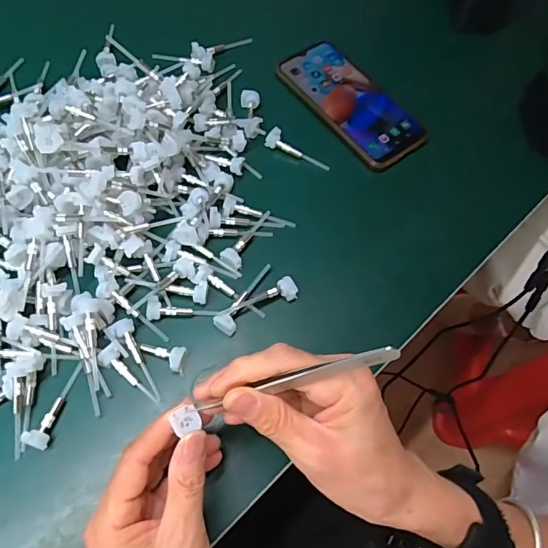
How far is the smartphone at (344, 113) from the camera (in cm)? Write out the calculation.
Edge pixels: (299, 52), (404, 157)
Real size parallel to the image plane ≈ 15.2 cm
Size in the image = sqrt((404 - 299)^2 + (157 - 52)^2) = 148 px
Focal length ≈ 460 px
Distance = focal length * real size / size in the image = 460 * 15.2 / 148 = 47.2 cm
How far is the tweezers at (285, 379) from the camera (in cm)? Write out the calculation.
Edge pixels: (195, 407), (398, 350)
Real size parallel to the image plane ≈ 11.3 cm
Size in the image = sqrt((398 - 195)^2 + (407 - 350)^2) = 211 px
Distance = focal length * real size / size in the image = 460 * 11.3 / 211 = 24.6 cm
